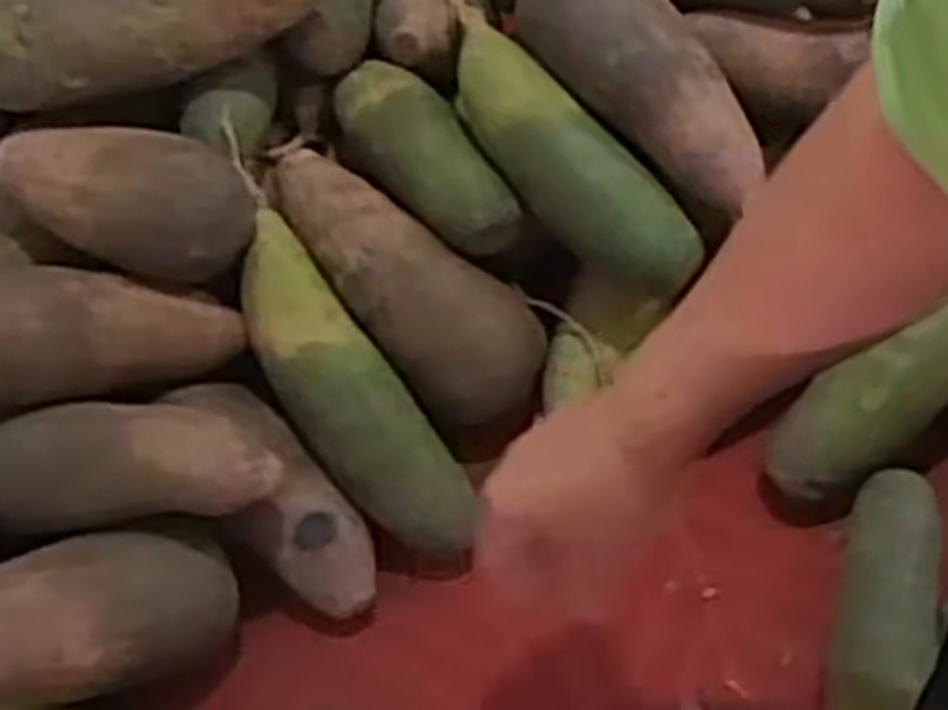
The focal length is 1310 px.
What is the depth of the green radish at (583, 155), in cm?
70.0
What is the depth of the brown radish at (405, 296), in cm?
70.7
